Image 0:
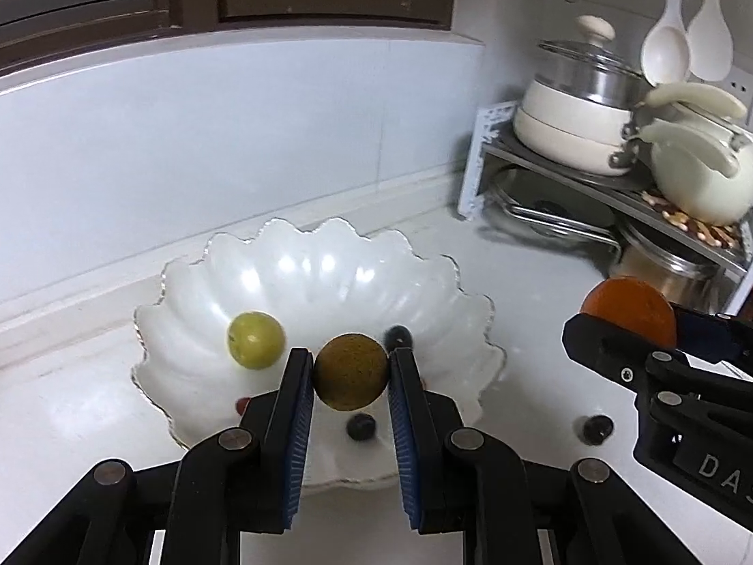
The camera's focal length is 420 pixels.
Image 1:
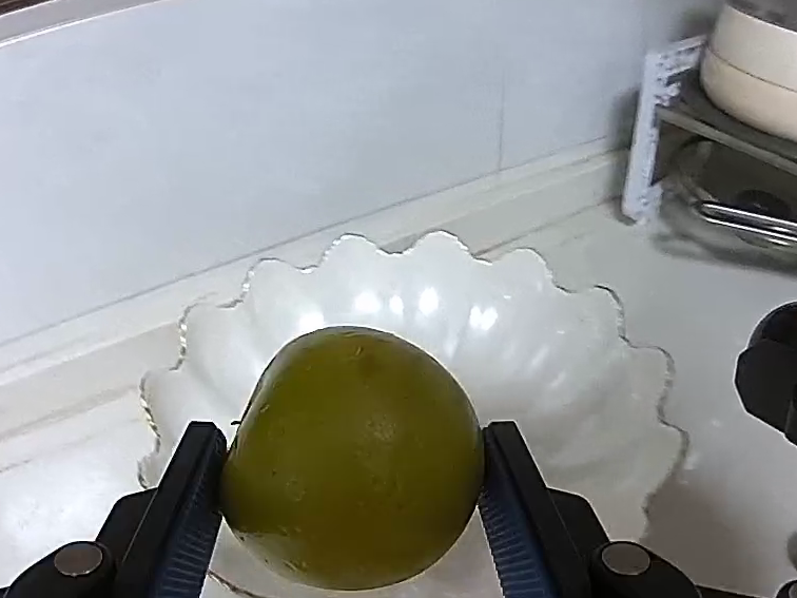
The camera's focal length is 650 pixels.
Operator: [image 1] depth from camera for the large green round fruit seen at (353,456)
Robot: 9.2 centimetres
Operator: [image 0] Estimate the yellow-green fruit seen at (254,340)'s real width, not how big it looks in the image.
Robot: 4.8 centimetres
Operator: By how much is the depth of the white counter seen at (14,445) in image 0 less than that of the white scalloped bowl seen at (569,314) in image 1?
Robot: 15.0 centimetres
